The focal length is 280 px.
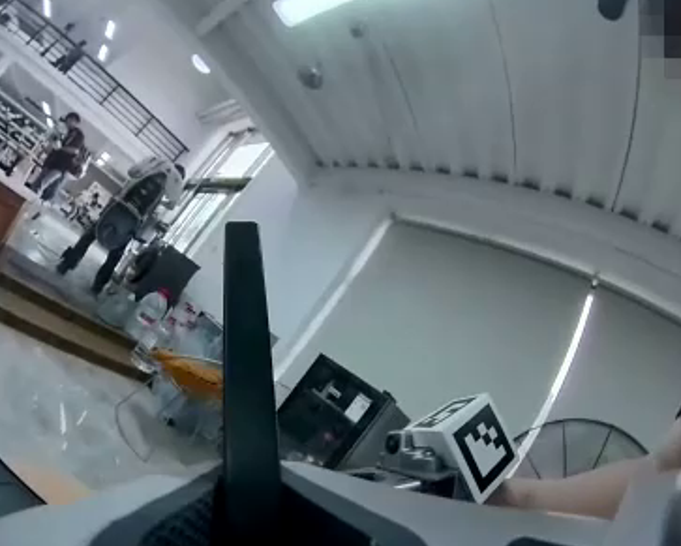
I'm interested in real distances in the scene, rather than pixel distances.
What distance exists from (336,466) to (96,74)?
918.0cm

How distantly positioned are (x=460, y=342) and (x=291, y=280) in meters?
1.532

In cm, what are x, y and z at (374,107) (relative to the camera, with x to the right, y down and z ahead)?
(33.4, -135.3, 230.8)

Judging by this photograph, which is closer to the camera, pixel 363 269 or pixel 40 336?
pixel 40 336

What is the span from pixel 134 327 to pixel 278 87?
2705 millimetres

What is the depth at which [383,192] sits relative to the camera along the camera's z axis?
9.340 ft

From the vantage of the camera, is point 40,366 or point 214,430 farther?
point 214,430

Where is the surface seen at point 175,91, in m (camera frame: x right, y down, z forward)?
(-4.118, -5.314, 6.425)

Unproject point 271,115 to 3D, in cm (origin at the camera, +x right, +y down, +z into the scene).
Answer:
(-62.6, -166.0, 276.8)

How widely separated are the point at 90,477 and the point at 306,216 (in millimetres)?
2953

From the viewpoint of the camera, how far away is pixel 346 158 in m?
3.078

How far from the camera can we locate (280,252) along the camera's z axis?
9.806ft

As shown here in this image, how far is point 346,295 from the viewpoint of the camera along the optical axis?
103.69 inches

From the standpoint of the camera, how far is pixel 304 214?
318.3cm

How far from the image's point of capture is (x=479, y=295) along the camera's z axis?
2194 mm

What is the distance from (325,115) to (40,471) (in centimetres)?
310.0

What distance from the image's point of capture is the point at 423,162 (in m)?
2.571

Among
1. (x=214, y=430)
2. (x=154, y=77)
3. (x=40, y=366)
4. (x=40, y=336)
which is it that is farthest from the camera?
(x=154, y=77)

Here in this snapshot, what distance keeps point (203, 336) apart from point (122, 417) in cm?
83.7

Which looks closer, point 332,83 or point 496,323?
point 496,323

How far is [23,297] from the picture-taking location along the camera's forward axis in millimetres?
1201

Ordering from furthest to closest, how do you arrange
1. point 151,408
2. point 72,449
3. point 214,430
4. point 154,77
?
point 154,77
point 214,430
point 151,408
point 72,449

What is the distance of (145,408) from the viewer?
1.519m
